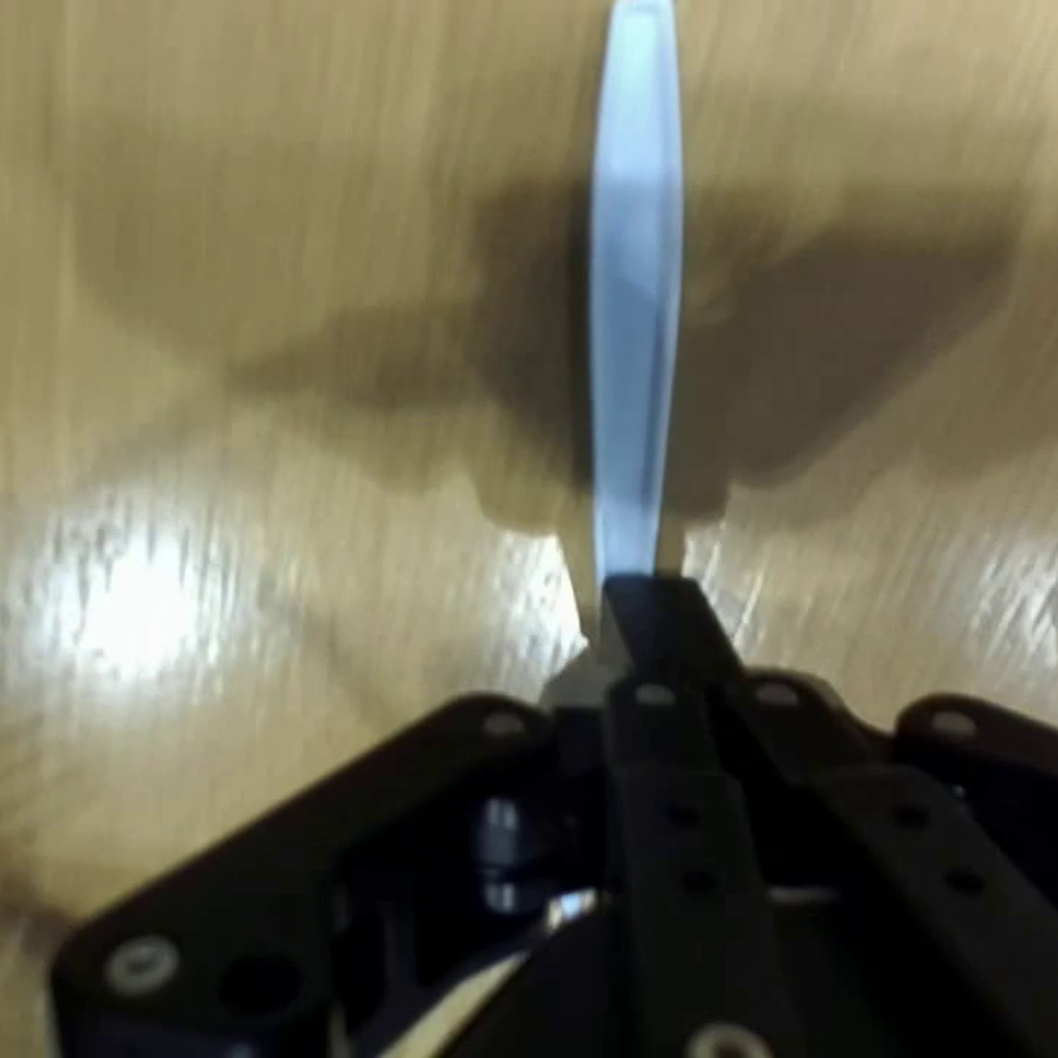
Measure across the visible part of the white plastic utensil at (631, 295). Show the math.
True size ≈ 1.3 cm
Edge pixels: (588, 295), (681, 295)
Size in the image = 681 - 588 = 93 px
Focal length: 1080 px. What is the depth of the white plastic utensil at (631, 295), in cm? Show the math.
Depth = focal length · true size / size in the image = 1080 · 1.3 / 93 = 15.1 cm
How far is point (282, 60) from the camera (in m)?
0.136
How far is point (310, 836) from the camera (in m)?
0.101
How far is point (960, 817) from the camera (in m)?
0.097
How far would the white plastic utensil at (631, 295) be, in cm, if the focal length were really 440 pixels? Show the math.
Depth = focal length · true size / size in the image = 440 · 1.3 / 93 = 6.2 cm
